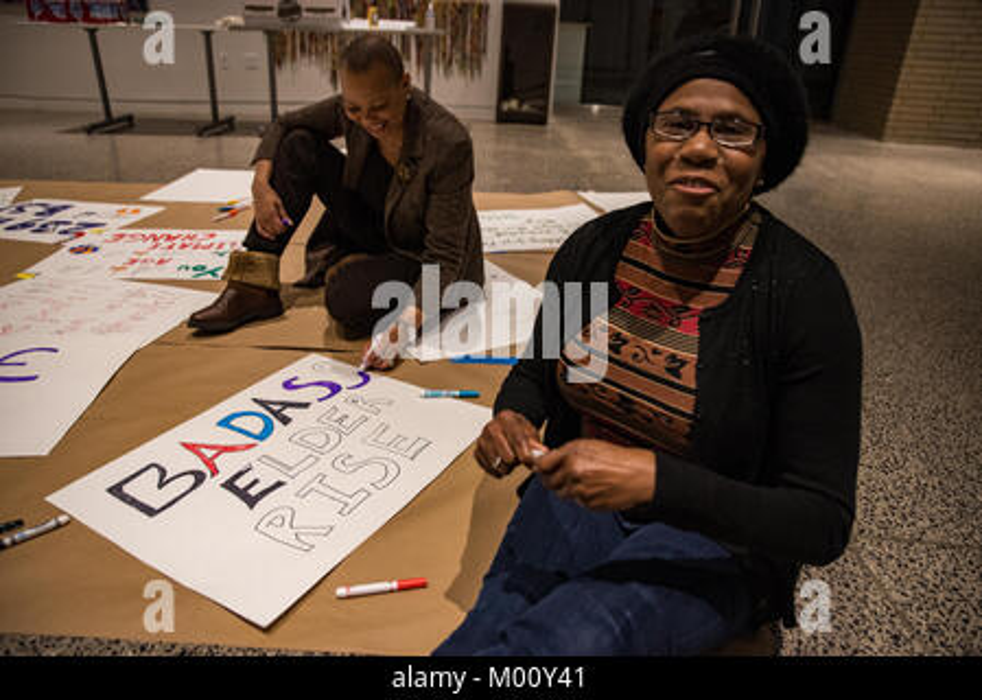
Question: Check whether the black cardigan sweater at pixel (740, 405) measures more than 200 mm from side to side.
A. No
B. Yes
Answer: B.

Question: Looking at the picture, what's the actual width of the marker pen at pixel (381, 587) (millimetres)?
Answer: 13 mm.

Question: Verify: width of the woman sitting on floor at pixel (681, 392) > 220 mm?
A. No
B. Yes
Answer: B.

Question: Tell me how far into the scene the eyeglasses at pixel (716, 127) sits, measured from the camera.
A. 479 mm
B. 883 mm
C. 260 mm
Answer: B.

Question: From where the camera stands, is the woman sitting on floor at pixel (681, 392) or the paper on floor at pixel (276, 482) closer?
A. the paper on floor
B. the woman sitting on floor
Answer: B.

